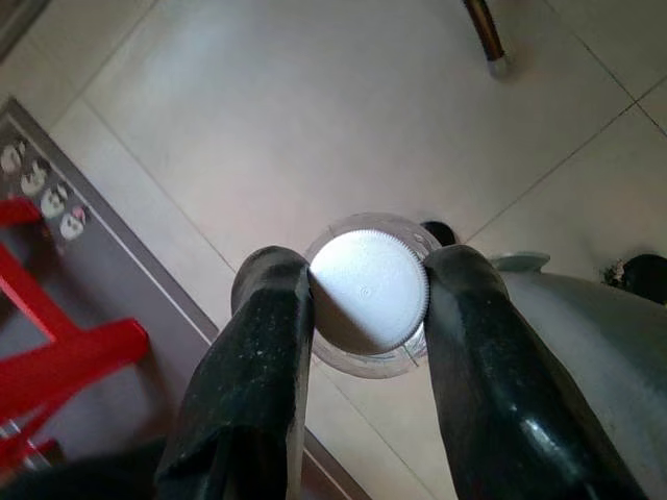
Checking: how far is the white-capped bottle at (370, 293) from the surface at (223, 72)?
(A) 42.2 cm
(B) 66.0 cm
(B)
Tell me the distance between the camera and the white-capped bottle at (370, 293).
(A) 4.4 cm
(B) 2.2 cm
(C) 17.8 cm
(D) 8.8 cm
(D)
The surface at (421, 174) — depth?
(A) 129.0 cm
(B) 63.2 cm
(B)
